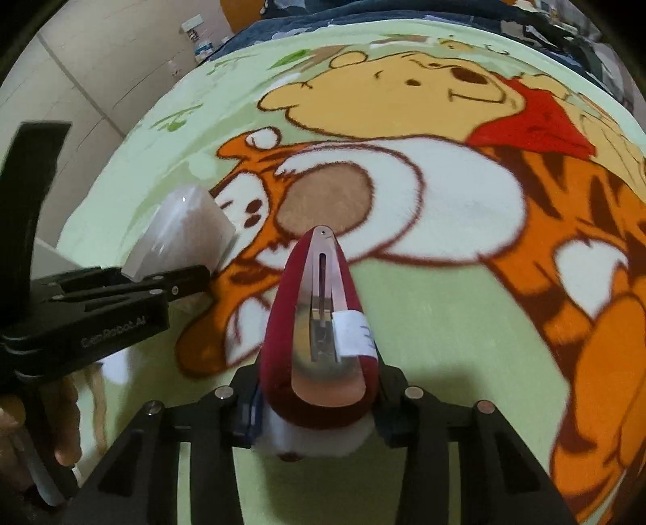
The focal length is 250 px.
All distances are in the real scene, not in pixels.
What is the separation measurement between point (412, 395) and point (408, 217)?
0.382 feet

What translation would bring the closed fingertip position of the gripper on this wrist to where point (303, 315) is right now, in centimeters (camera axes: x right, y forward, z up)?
(-0.7, -3.2, 2.2)

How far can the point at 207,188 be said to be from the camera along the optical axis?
0.23 metres

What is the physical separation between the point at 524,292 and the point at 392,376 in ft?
0.34

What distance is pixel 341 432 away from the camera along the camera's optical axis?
7.6 centimetres

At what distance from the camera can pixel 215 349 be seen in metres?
0.16

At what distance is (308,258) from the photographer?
11.8 cm

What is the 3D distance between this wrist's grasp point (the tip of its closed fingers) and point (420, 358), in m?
0.06

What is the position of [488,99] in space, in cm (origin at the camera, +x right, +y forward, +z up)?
(19.2, 17.3, 20.2)

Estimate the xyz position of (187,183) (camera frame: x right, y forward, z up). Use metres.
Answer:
(-0.152, 0.247, 0.111)

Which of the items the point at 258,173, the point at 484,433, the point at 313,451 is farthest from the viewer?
the point at 258,173

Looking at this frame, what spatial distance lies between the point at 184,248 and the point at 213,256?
28mm

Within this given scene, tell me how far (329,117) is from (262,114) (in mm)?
104

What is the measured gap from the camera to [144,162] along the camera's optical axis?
1.072 ft

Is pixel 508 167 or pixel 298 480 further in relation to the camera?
pixel 508 167

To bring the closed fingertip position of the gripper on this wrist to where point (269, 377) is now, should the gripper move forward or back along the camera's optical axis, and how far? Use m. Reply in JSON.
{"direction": "back", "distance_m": 0.051}

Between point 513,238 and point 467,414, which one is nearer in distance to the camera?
point 467,414

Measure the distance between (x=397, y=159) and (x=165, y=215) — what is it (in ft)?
0.58

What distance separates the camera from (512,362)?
4.02 inches

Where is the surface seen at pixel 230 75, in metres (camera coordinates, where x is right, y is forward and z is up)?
(-0.204, 0.407, 0.473)

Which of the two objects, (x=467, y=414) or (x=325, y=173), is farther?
(x=325, y=173)

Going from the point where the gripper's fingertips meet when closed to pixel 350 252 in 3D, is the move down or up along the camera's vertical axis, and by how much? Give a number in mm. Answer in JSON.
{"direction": "up", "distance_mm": 53}

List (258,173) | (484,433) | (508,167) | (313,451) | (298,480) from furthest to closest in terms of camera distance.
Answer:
(258,173) > (508,167) > (298,480) > (313,451) > (484,433)

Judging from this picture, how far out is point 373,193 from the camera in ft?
0.55

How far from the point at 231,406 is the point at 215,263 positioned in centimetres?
13.1

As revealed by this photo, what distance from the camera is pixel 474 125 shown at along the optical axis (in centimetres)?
16.3

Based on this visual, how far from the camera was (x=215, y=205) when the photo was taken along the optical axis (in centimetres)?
16.4
